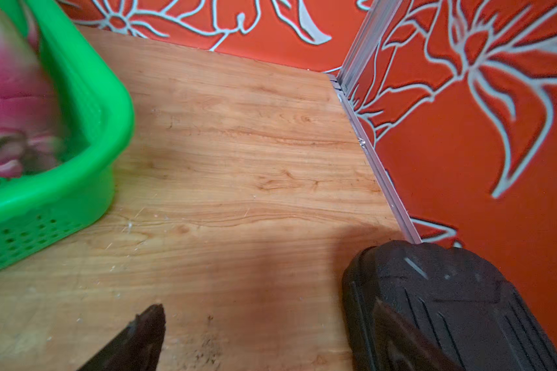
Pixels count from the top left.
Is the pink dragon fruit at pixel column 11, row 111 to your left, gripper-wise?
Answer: Yep
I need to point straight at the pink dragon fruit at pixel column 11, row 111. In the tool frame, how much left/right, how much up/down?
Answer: Left 18.8 cm; up 6.5 cm
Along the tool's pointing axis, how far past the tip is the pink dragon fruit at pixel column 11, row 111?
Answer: Approx. 10.1 cm
